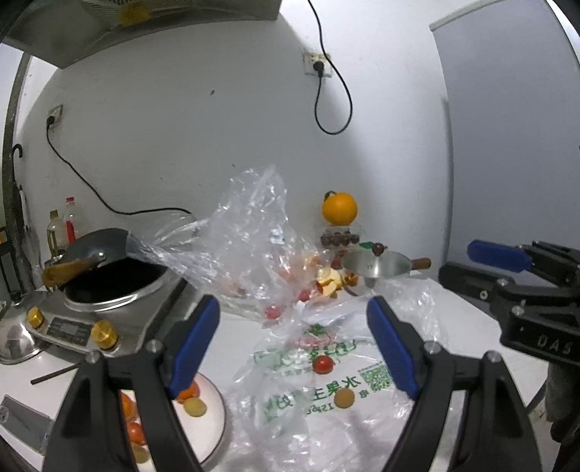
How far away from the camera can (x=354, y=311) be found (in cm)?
34.6

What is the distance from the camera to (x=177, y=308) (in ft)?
1.51

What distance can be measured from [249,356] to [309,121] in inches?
25.50

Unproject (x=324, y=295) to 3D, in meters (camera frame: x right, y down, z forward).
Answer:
(0.071, 0.123, 0.469)

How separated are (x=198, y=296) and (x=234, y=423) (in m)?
0.36

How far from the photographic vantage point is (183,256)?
0.45 meters

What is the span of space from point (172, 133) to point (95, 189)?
33.5cm

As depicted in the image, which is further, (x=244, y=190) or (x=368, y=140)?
(x=368, y=140)

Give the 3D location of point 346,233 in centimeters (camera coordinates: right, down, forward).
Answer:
(15.8, -0.7, 64.2)

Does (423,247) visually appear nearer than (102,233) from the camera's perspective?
No

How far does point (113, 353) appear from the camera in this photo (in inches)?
8.57

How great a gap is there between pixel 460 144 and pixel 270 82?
0.60 meters

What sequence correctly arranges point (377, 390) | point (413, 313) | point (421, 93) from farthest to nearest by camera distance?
point (421, 93), point (413, 313), point (377, 390)

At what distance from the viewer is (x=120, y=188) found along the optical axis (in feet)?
1.95

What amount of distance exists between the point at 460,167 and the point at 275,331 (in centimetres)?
65.3

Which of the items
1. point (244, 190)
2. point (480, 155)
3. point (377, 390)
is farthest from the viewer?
point (480, 155)

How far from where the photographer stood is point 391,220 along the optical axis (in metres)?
0.79

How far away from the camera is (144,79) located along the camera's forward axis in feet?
1.72

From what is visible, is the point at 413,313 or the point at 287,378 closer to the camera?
the point at 287,378

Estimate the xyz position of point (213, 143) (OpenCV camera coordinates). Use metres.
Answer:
(-0.224, -0.273, 0.628)

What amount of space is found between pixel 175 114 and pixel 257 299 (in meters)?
0.59

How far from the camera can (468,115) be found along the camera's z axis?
446 millimetres

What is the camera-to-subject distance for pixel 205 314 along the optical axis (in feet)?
0.32
